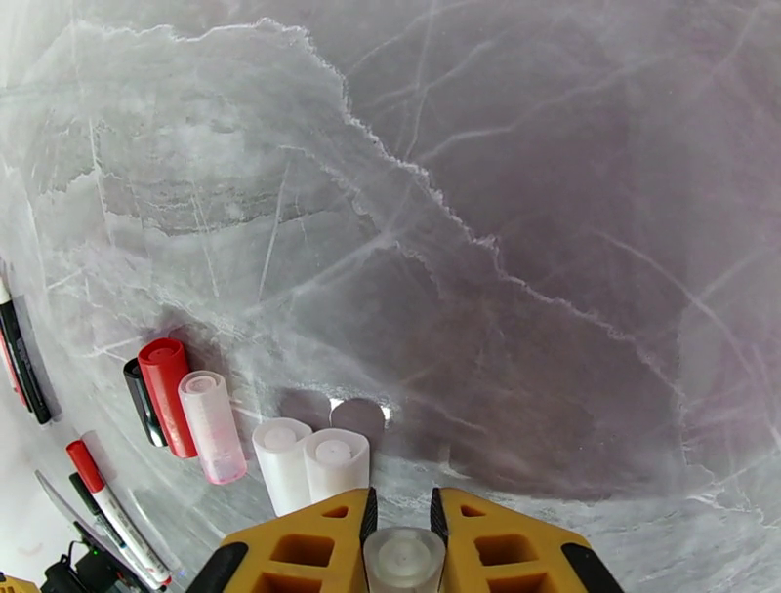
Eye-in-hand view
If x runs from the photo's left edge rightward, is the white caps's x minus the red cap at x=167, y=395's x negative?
no
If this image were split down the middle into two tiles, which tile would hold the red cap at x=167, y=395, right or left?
left
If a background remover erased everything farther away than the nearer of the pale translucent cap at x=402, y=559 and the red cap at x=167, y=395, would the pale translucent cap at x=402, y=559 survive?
yes
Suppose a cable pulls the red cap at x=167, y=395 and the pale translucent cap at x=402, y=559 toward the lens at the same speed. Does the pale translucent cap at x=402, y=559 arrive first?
yes
